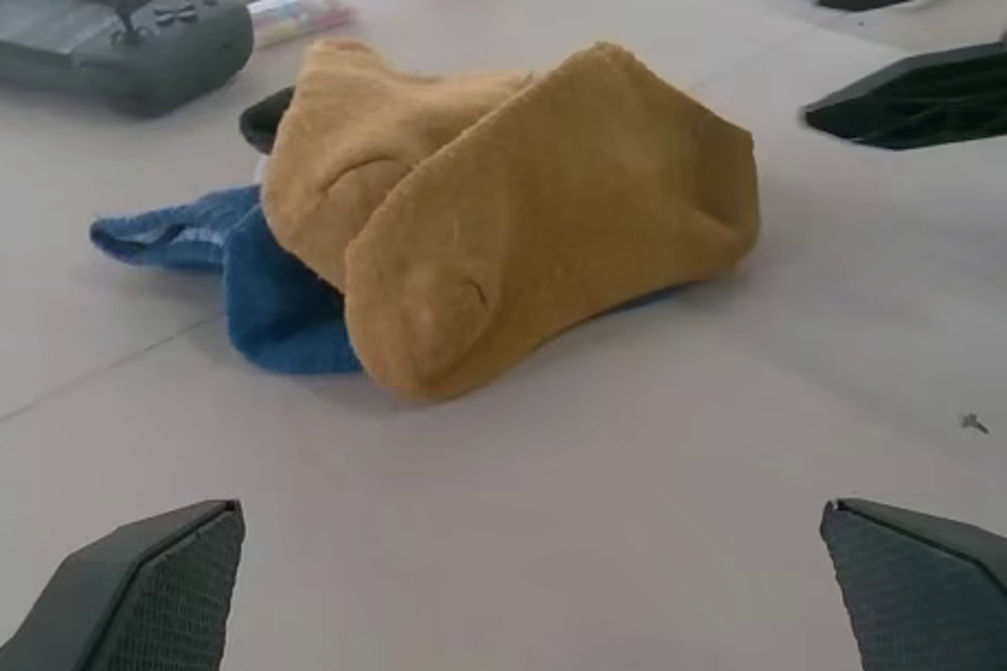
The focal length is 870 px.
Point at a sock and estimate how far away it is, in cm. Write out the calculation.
Pixel: (597, 191)
Opposite edges: (492, 113), (588, 317)
Apparent span = √((588 - 492)² + (317 - 113)²) = 225 px
Actual span ≈ 7.3 cm
Depth = focal length × actual span / apparent span = 870 × 7.3 / 225 = 28.2 cm
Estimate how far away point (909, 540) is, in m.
0.086
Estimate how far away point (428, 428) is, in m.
0.262
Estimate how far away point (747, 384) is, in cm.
27.3
